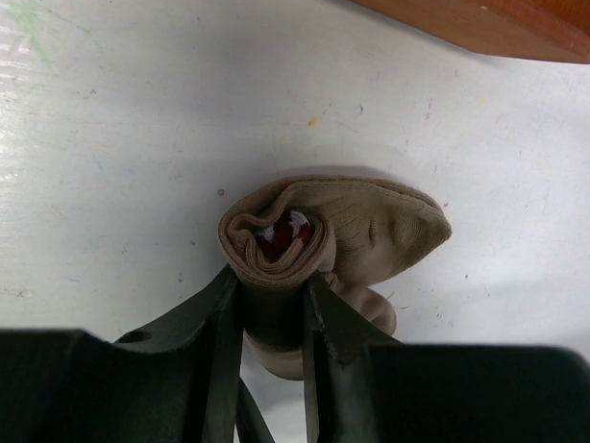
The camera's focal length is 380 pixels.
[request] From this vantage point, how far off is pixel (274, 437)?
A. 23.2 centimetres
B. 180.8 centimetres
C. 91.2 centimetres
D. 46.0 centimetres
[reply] A. 23.2 centimetres
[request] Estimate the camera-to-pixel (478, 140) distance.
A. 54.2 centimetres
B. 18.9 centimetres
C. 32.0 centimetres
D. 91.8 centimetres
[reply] B. 18.9 centimetres
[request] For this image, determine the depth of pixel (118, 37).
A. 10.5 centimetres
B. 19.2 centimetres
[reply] A. 10.5 centimetres
